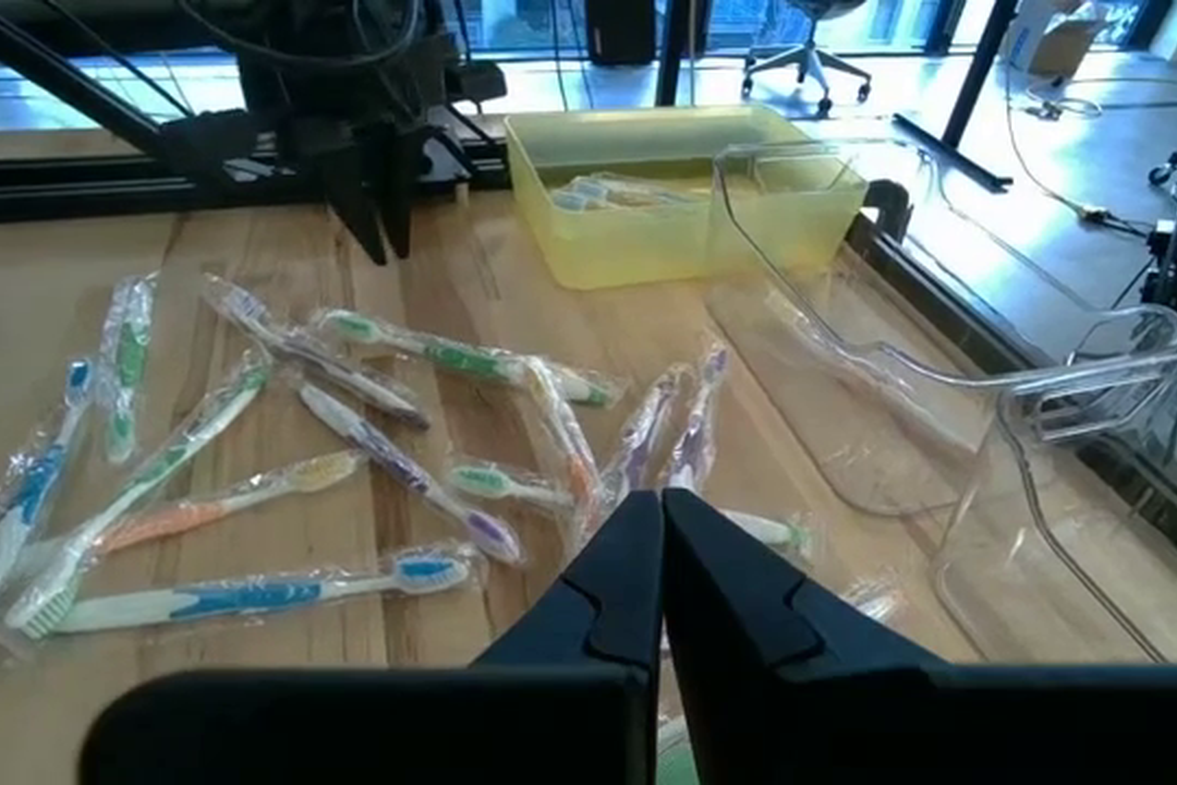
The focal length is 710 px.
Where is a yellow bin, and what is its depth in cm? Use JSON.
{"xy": [624, 247], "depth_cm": 49.9}
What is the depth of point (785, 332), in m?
0.495
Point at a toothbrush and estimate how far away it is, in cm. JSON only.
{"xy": [426, 574], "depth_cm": 31.3}
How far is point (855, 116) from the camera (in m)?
3.261
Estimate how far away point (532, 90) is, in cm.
316.5
